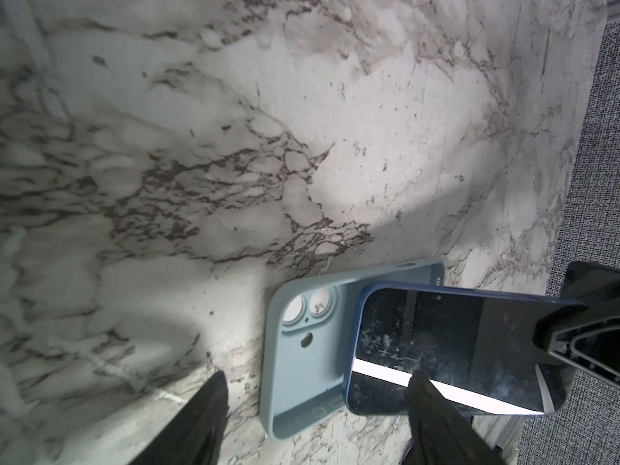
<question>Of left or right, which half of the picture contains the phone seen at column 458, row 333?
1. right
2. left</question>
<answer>1.</answer>
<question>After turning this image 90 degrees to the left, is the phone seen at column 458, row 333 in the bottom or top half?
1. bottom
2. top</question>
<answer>2.</answer>
